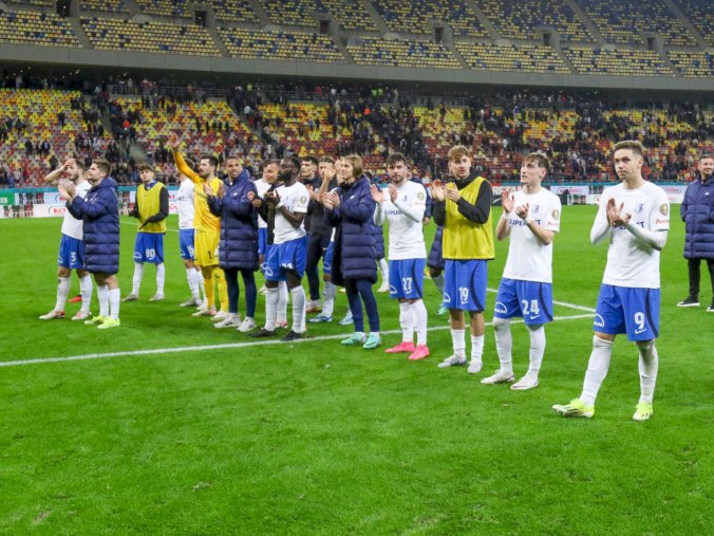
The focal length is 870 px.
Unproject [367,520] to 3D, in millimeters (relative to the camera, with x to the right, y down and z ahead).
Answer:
(59, 1492, 5140)

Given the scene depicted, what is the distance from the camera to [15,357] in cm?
986

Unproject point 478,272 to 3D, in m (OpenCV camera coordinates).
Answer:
(1.23, 0.04, 8.74)

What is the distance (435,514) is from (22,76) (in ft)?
152

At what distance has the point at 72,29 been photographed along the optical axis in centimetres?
4478

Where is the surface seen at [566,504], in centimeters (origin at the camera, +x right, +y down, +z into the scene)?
(129, 145, 533)

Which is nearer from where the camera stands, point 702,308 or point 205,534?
point 205,534

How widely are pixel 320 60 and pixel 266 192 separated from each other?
134 ft

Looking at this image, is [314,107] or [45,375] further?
[314,107]

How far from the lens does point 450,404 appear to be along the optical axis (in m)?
7.65

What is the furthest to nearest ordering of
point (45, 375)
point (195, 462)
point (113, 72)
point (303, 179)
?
point (113, 72) > point (303, 179) > point (45, 375) > point (195, 462)

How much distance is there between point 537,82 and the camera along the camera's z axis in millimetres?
54651

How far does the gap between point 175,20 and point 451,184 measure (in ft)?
144

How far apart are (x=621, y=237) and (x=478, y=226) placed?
2028 mm

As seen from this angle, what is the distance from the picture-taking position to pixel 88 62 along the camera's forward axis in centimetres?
4368

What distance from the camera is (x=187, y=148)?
43.5m

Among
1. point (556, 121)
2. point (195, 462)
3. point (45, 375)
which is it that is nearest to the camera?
point (195, 462)

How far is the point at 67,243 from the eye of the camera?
12.2m

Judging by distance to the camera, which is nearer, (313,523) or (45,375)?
(313,523)

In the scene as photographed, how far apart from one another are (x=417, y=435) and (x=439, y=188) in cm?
255

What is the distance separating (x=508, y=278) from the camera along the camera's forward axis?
26.4 ft

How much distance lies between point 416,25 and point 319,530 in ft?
177

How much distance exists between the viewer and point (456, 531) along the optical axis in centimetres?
498
